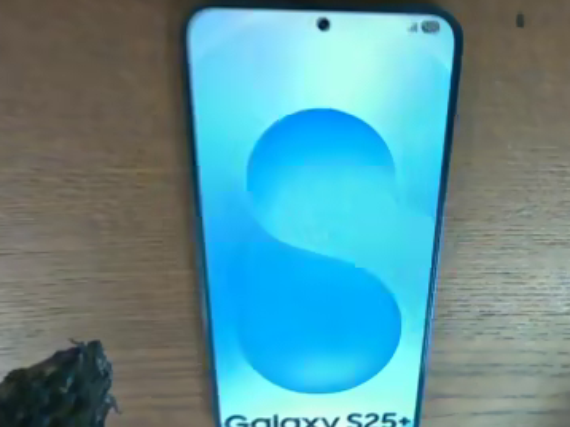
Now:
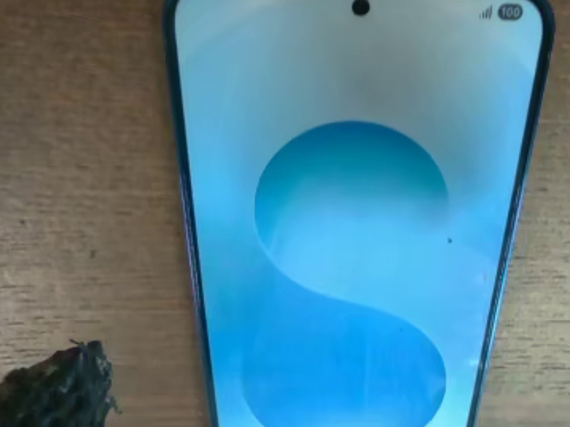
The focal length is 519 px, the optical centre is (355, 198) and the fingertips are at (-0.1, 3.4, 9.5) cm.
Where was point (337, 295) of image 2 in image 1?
[313, 250]
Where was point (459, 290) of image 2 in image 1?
[407, 245]
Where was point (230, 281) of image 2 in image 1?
[228, 240]
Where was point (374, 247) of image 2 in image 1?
[340, 210]
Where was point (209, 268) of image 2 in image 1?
[211, 230]
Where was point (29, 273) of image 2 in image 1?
[62, 239]
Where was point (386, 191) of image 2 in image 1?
[347, 164]
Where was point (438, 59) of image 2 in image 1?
[381, 62]
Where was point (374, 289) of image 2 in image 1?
[341, 245]
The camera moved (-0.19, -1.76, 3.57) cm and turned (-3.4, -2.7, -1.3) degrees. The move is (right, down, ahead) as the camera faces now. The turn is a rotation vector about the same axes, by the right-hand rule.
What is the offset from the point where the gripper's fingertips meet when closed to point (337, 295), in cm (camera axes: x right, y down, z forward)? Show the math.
Same point in image 1: (313, 250)
Lens distortion: small
Without the rotation = (313, 250) rotated by (3.4, 2.7, 1.3) degrees = (337, 218)
Shift in y = 218 - 295 = -77 px
Pixels from centre = 218 - 198 = 20 px
Depth = (focal length · move down - pixels from centre · move ahead) / shift = (519 · (-1.76) - 20 · 3.57) / (-77) = (-913.44 - 71.4) / (-77) = -984.84 / (-77) = 12.8 cm
Right of the camera = (x - centre x) · depth / focal length = (337 - 355) · 12.8 / 519 = -0.4 cm
Down from the camera = (y - centre y) · depth / focal length = (295 - 198) · 12.8 / 519 = 2.4 cm
Offset = (right, down, depth) - fingertips = (-0.4, 2.4, 12.8) - (-0.1, 3.4, 9.5) = (-0.3, -1.0, 3.3) cm
If I closed now, would that point be between the fingertips? no
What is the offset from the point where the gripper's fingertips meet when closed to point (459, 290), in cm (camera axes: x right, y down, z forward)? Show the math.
Same point in image 1: (407, 245)
Lens distortion: small
Without the rotation = (407, 245) rotated by (3.4, 2.7, 1.3) degrees = (431, 216)
Shift in y = 216 - 290 = -74 px
Pixels from centre = 216 - 198 = 18 px
Depth = (focal length · move down - pixels from centre · move ahead) / shift = (519 · (-1.76) - 18 · 3.57) / (-74) = (-913.44 - 64.26) / (-74) = -977.7 / (-74) = 13.2 cm
Right of the camera = (x - centre x) · depth / focal length = (459 - 355) · 13.2 / 519 = 2.6 cm
Down from the camera = (y - centre y) · depth / focal length = (290 - 198) · 13.2 / 519 = 2.3 cm
Offset = (right, down, depth) - fingertips = (2.6, 2.3, 13.2) - (-0.1, 3.4, 9.5) = (2.7, -1.1, 3.7) cm
If I closed now, would that point be between the fingertips? no
